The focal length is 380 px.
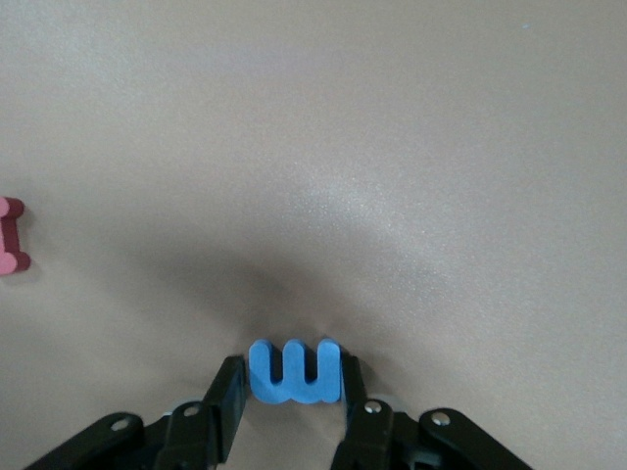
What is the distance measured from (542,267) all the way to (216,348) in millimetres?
137

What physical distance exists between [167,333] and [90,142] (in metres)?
0.086

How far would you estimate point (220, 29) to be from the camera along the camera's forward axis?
0.158 m

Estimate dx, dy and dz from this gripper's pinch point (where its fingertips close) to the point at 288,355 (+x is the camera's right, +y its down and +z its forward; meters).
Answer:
(0.000, -0.014, -0.019)

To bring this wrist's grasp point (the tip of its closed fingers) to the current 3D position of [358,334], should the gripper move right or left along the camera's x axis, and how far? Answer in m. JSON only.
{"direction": "right", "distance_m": 0.028}

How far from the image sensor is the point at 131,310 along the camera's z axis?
0.155 metres

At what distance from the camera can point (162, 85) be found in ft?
0.520

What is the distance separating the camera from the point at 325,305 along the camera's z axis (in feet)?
0.506

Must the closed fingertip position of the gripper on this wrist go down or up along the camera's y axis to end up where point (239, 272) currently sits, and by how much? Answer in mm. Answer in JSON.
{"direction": "up", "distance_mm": 45}

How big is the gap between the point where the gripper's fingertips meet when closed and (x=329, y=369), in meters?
0.027

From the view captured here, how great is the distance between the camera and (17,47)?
0.158 meters

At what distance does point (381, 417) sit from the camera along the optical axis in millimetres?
111

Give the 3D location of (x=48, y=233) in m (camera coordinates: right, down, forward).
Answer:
(-0.111, -0.001, 0.155)

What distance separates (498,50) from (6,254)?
214 millimetres

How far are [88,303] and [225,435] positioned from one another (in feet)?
0.260

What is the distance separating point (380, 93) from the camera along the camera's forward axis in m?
0.157

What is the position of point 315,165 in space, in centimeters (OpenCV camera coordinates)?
(0.0, -2.9, 15.6)

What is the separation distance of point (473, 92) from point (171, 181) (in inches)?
5.14

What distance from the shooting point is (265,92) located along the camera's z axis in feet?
0.517

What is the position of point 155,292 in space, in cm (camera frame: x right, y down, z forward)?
(-6.6, 2.3, 15.5)

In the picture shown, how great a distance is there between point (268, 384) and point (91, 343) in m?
0.076

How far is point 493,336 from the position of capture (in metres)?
0.153
